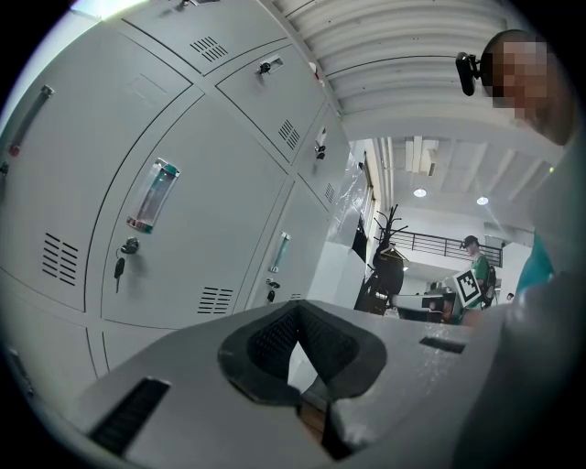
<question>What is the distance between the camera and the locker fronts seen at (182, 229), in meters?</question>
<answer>roughly 0.189 m</answer>
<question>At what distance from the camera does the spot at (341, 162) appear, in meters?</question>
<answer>roughly 0.608 m</answer>
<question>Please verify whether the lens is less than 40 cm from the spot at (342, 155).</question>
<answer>no</answer>
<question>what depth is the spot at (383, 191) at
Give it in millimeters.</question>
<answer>roughly 4961 mm</answer>
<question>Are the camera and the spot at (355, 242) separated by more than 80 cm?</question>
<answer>yes</answer>
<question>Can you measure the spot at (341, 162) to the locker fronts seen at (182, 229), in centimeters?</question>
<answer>roughly 67.1 cm</answer>
